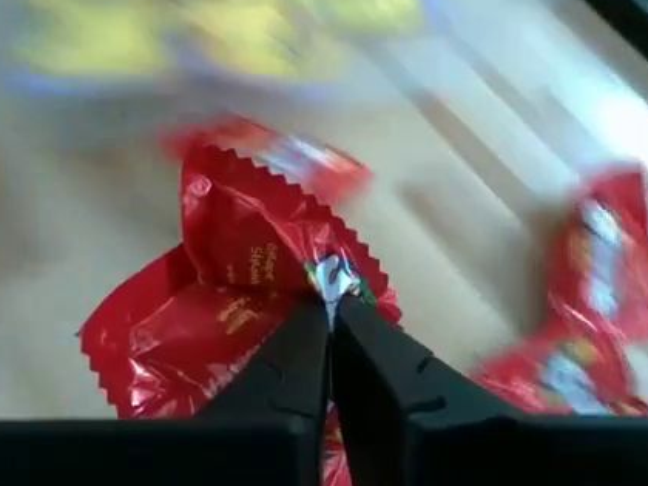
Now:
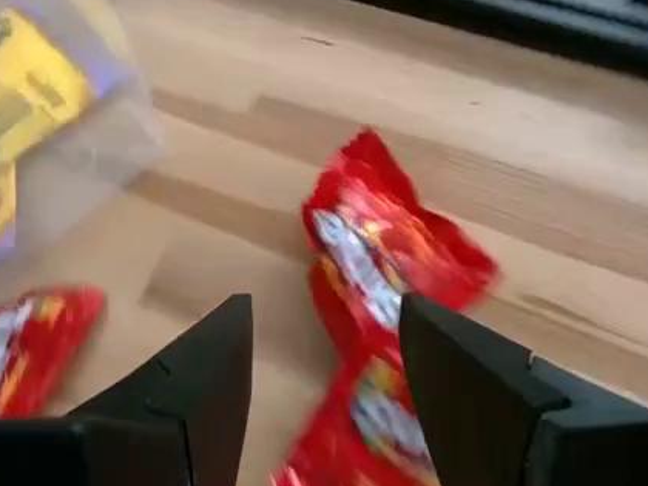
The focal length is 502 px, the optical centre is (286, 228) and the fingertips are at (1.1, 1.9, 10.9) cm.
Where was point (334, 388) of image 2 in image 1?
[531, 337]
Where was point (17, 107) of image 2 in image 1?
out of view
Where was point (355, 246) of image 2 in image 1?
[605, 240]
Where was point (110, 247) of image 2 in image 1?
[383, 138]
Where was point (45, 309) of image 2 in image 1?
[332, 159]
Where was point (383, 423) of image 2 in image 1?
[563, 385]
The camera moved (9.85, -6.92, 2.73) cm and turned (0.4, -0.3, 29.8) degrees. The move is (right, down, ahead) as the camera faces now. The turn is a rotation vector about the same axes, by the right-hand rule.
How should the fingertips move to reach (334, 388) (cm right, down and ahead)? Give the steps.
Same point in image 1: (531, 337)
Lens distortion: small
With the camera's turn undone = (531, 337) rotated by (-0.4, 0.3, -29.8) degrees = (557, 203)
Disparity in x = 557 - 334 = 223 px
Pixels from centre = 557 - 286 = 271 px
Depth = (focal length · move right - pixels from centre · move ahead) / disparity = (502 · 9.85 - 271 · 2.73) / 223 = (4944.7 - 739.83) / 223 = 4204.87 / 223 = 18.9 cm
Right of the camera = (x - centre x) · depth / focal length = (334 - 286) · 18.9 / 502 = 1.8 cm
Down from the camera = (y - centre y) · depth / focal length = (388 - 228) · 18.9 / 502 = 6.0 cm
From the fingertips = (right, down, depth) - fingertips = (1.8, 6.0, 18.9) - (1.1, 1.9, 10.9) = (0.7, 4.1, 8.0) cm
If I closed now, would that point be between the fingertips? no
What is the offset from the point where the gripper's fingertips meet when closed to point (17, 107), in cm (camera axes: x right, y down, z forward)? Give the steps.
Same point in image 1: out of view, so can't triangulate
Depth by eye ≈ 23.6 cm
Right of the camera ≈ -12.8 cm
Down from the camera ≈ -5.8 cm
From the fingertips = (right, down, depth) - fingertips = (-12.8, -5.8, 23.6) - (1.1, 1.9, 10.9) = (-13.9, -7.7, 12.7) cm
If I closed now, would that point be between the fingertips? no
